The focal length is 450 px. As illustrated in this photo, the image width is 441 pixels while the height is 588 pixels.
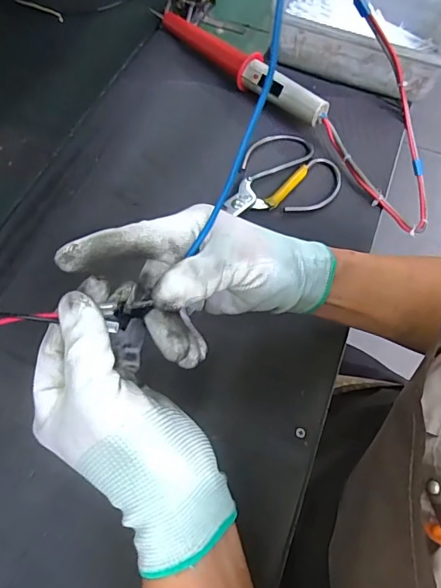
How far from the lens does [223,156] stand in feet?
1.60

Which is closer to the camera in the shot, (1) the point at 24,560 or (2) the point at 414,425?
(2) the point at 414,425

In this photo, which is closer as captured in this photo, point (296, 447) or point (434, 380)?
point (434, 380)

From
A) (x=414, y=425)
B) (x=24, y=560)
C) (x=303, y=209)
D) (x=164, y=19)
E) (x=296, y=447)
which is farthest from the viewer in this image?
(x=164, y=19)

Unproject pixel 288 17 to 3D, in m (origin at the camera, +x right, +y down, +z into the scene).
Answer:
(0.077, -0.315, 0.508)

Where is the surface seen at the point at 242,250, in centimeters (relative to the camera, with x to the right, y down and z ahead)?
(1.4, -2.7, 28.1)

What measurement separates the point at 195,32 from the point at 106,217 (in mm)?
278

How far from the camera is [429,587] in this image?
0.18m

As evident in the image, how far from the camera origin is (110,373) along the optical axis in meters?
0.24

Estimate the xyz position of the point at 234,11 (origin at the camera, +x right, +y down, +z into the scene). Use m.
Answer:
(0.020, -0.404, 0.638)

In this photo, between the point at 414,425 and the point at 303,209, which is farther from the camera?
the point at 303,209

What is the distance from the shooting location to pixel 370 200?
48.1 centimetres

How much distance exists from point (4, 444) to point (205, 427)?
156 millimetres

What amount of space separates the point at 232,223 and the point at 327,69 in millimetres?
363

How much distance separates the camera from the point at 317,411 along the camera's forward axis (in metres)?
0.38

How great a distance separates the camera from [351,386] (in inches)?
19.19

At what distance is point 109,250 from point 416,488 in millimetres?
201

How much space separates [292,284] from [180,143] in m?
0.26

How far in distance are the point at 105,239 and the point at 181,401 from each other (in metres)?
0.16

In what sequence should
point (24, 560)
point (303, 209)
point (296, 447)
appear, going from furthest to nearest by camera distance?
point (303, 209)
point (296, 447)
point (24, 560)

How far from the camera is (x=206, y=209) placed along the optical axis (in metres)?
0.29

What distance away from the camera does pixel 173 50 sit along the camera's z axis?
58.2cm

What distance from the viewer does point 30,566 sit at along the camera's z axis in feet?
1.02
